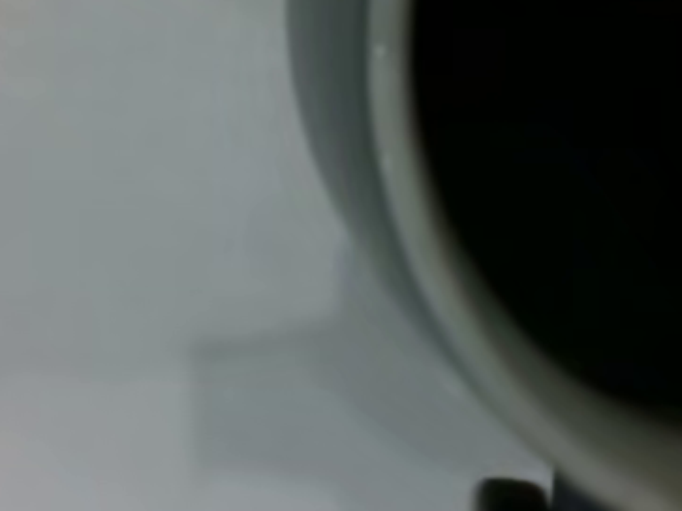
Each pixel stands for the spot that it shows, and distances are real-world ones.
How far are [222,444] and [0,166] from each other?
0.198 feet

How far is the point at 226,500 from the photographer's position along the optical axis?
0.20 m

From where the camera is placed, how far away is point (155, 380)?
0.641ft

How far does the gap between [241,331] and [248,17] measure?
5.2cm

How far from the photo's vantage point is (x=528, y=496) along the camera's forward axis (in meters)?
0.12

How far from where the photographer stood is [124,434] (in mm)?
197

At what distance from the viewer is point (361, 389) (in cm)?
19.7

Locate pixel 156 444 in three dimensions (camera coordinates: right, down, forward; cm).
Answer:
(-3.2, 3.3, 19.8)

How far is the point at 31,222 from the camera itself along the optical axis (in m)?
0.19

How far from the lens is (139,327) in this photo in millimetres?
193

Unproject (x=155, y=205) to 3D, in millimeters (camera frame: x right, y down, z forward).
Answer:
(-31, -8, 189)

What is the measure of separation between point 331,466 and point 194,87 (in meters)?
0.07

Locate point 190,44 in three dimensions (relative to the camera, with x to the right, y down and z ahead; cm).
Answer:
(-2.4, -3.4, 18.3)

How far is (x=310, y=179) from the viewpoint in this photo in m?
0.19

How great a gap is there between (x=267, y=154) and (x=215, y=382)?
4.0 centimetres

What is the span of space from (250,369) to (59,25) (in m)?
0.07

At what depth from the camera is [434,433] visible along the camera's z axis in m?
0.20
